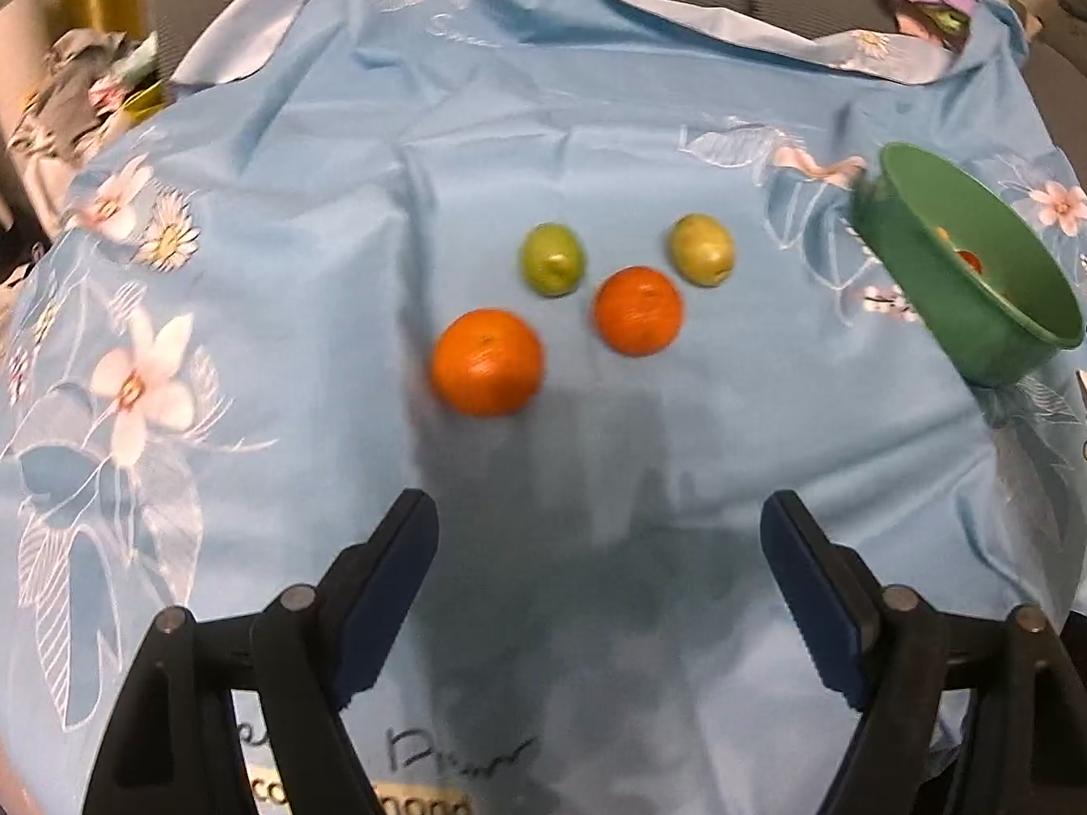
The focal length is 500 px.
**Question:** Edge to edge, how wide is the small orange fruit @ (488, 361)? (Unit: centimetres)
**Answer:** 4.4 centimetres

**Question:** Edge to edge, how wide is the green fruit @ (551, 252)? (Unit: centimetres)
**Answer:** 3.2 centimetres

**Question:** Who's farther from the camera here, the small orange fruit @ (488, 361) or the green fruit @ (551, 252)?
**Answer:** The green fruit

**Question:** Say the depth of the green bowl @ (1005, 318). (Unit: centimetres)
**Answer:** 21.3 centimetres

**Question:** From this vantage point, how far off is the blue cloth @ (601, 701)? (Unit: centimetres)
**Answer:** 13.9 centimetres

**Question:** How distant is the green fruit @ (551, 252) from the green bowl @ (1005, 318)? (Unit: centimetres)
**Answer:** 25.6 centimetres

